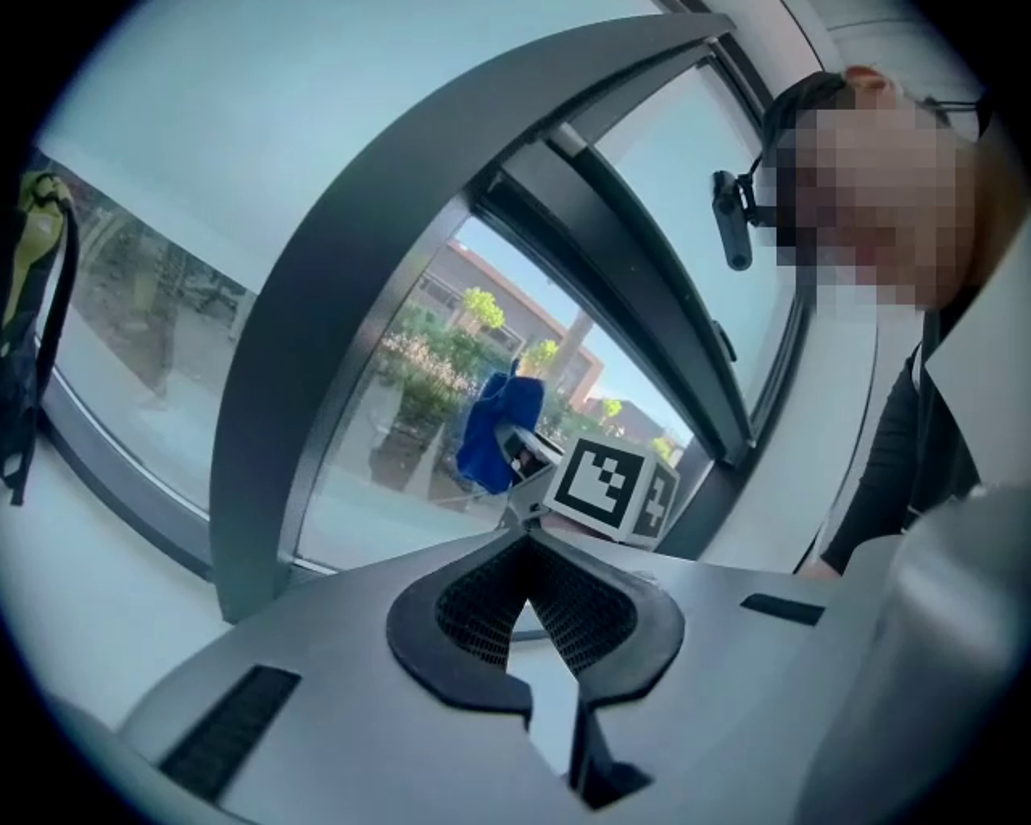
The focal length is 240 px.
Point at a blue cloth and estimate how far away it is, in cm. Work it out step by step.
Pixel: (487, 431)
Edges: (476, 484), (519, 377)
Apparent span = √((519 - 476)² + (484 - 377)²) = 115 px
Actual span ≈ 13.7 cm
Depth = focal length · actual span / apparent span = 240 · 13.7 / 115 = 28.6 cm
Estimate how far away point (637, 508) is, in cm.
14.0
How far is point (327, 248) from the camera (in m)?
0.115
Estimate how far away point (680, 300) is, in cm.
29.5
